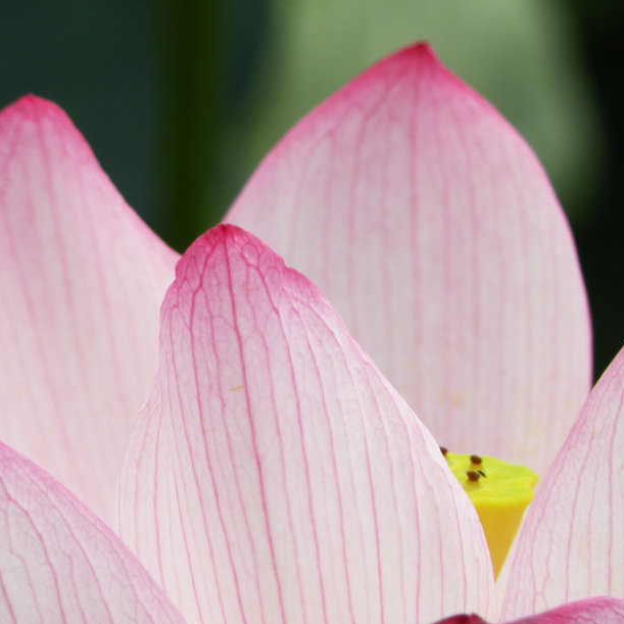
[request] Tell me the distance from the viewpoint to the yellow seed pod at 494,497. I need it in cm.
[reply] 38.4
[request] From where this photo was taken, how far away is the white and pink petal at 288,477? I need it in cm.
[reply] 32.5
